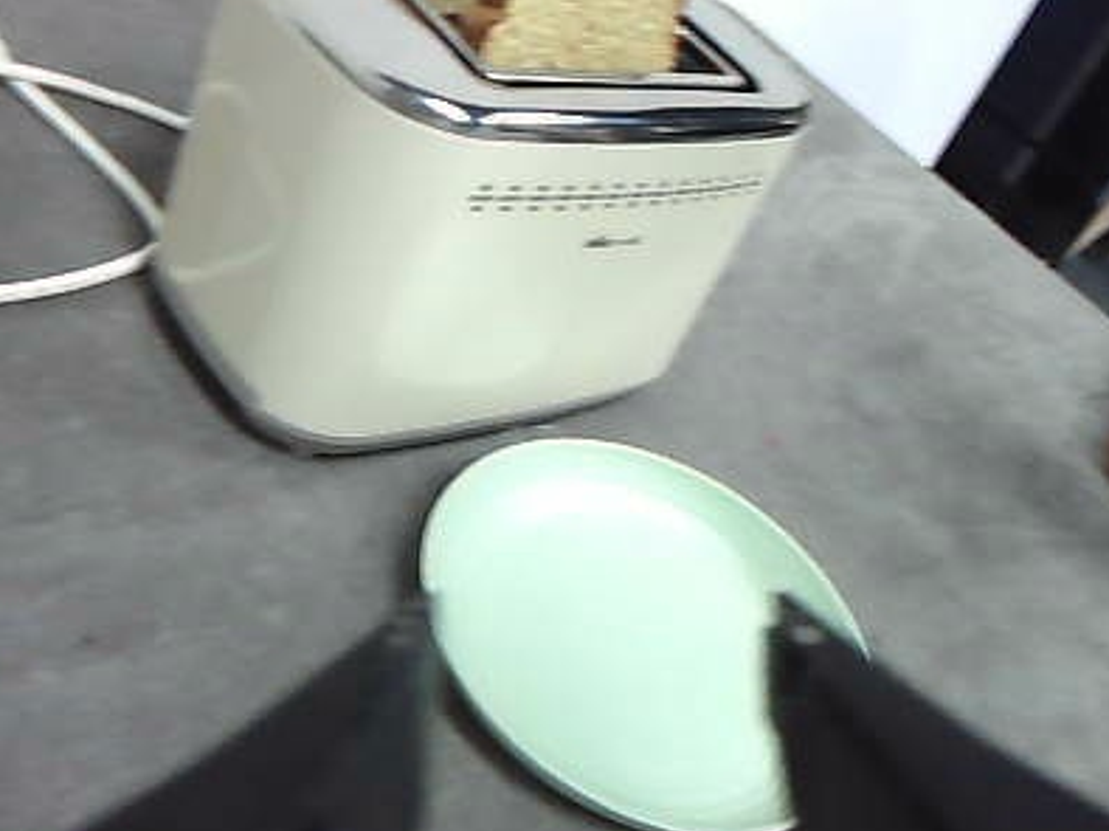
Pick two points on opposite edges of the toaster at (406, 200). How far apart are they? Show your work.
Real span ≈ 24.2 cm
Edge pixels: (181, 149), (719, 273)
Span in the image = √((719 - 181)² + (273 - 149)²) = 552 px
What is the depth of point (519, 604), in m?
0.51
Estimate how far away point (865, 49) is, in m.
1.53
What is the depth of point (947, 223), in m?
1.03
